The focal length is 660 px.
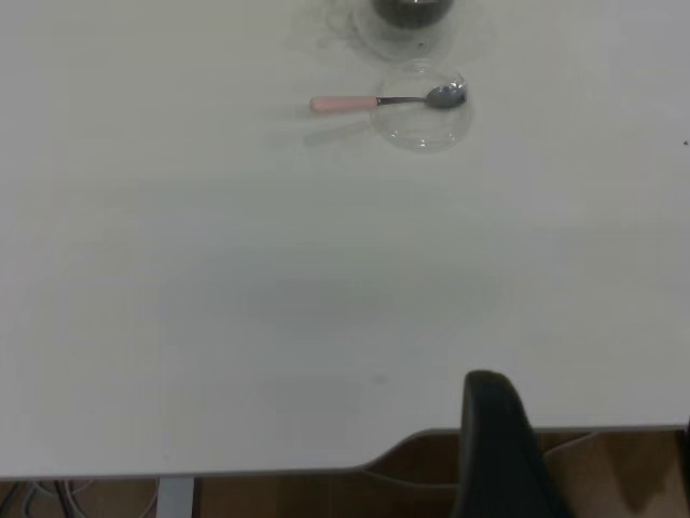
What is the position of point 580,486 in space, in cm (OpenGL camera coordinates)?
(40.5, -39.1, -118.5)

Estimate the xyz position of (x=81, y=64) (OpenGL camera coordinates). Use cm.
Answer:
(-23.6, 17.7, -58.2)

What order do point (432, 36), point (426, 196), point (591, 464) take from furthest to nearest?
1. point (591, 464)
2. point (432, 36)
3. point (426, 196)

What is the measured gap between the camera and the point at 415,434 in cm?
46.5

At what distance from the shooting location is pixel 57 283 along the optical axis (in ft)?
1.633

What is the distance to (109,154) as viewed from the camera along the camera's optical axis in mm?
546

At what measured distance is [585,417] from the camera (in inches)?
18.71

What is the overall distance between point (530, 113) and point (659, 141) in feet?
0.365

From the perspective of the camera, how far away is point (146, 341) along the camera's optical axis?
0.482m

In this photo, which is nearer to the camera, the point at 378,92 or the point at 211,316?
the point at 211,316

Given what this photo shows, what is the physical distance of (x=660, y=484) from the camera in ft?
3.919

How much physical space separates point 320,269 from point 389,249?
0.188ft

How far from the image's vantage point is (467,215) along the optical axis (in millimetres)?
538

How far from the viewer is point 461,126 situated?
22.51 inches

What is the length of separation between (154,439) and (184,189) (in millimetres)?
199

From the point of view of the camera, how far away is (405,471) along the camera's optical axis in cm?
115.4

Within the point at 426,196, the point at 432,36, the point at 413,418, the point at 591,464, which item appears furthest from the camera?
the point at 591,464

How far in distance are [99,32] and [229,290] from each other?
0.280m

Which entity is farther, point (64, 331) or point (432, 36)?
point (432, 36)

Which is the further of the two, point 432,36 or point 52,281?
point 432,36

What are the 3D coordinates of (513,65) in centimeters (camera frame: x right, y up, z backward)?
(14.6, 18.3, -60.3)

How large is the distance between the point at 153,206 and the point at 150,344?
115mm

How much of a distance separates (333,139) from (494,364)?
229mm
